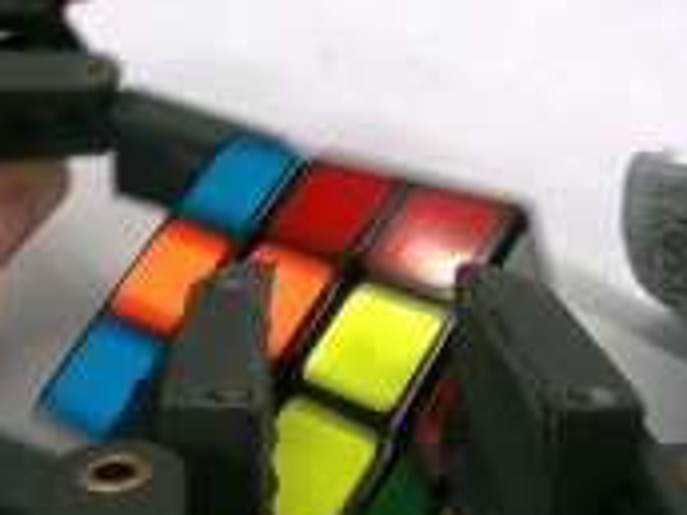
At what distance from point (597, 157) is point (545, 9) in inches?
2.58

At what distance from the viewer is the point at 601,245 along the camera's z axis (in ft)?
0.620

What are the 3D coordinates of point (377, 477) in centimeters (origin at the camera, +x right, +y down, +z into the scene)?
(0.4, 2.9, 11.6)

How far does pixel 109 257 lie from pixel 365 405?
0.472ft

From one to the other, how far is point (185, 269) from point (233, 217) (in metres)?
0.013

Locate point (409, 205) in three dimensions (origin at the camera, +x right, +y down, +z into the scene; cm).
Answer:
(1.0, -0.8, 13.5)

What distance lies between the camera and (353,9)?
0.284 metres

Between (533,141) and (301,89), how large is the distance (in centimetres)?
7.7

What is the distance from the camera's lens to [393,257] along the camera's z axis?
12.7 centimetres

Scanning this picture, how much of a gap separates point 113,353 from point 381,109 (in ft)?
0.430

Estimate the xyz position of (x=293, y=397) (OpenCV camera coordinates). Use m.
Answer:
(-0.007, 0.019, 0.116)

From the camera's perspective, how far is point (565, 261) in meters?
0.188

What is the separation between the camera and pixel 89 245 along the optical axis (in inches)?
9.55

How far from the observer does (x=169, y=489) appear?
61 millimetres

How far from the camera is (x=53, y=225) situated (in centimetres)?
25.4

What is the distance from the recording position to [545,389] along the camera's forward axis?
0.230ft

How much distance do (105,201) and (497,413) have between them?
0.195m

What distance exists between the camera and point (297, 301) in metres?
0.126
